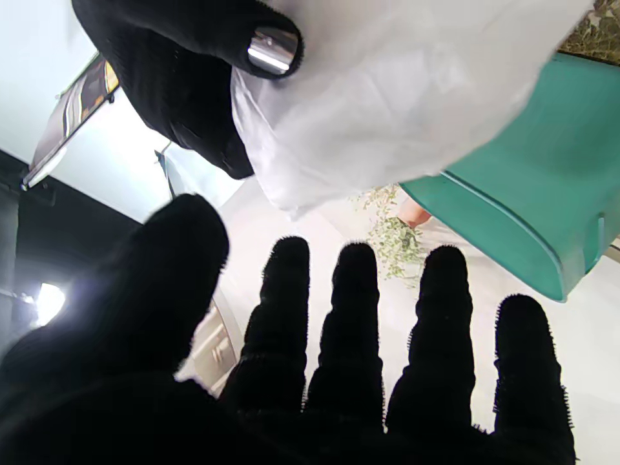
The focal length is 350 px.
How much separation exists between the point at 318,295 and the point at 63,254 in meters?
2.863

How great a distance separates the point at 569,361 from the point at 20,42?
11.387 feet

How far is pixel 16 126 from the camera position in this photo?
295.6 centimetres

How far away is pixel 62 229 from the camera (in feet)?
9.742

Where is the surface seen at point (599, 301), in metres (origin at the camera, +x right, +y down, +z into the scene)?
(0.429, 0.102, 0.501)

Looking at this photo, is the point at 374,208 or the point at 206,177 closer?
the point at 374,208

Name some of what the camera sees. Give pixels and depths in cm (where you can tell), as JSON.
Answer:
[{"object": "glove", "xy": [444, 361]}, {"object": "container", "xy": [551, 194], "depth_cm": 23.4}]

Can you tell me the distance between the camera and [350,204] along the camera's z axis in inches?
33.53

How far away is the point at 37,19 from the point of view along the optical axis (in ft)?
7.994

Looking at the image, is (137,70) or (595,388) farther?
(595,388)

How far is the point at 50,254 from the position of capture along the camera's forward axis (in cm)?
279.9

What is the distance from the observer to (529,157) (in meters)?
0.249

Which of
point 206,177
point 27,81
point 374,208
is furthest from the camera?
point 27,81

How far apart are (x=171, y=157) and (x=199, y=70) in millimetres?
2885

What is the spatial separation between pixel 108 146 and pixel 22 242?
96.0 centimetres

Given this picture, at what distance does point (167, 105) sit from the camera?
0.161 metres

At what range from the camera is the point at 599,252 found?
28.2cm

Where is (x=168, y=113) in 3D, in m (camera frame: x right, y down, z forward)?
(-0.064, -0.054, 0.163)
